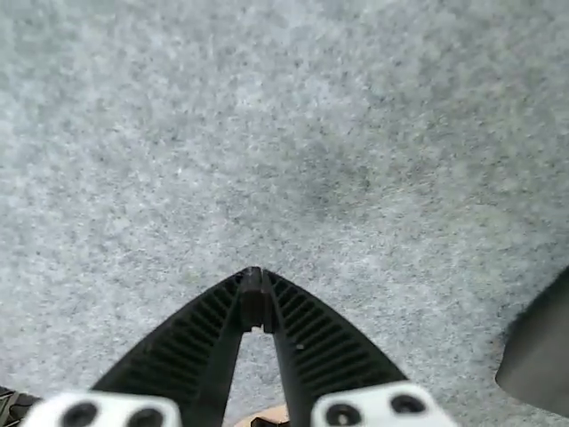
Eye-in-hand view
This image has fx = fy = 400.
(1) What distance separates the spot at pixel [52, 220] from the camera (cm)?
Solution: Approximately 15.2 cm.
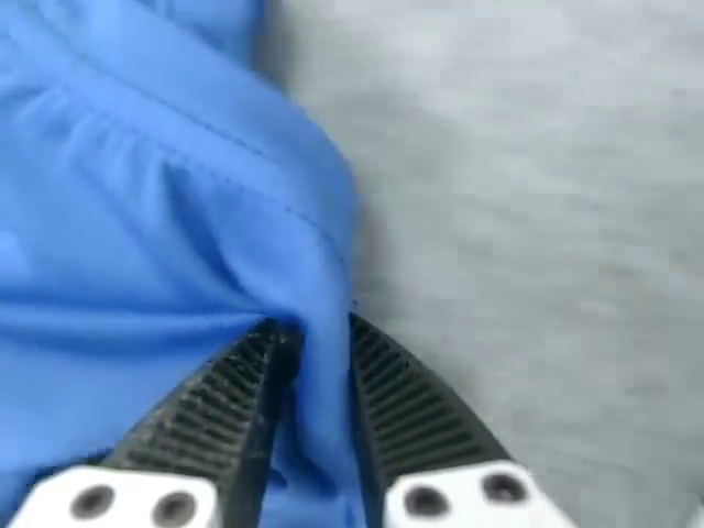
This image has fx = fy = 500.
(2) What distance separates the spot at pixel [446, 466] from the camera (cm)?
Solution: Approximately 8.2 cm.
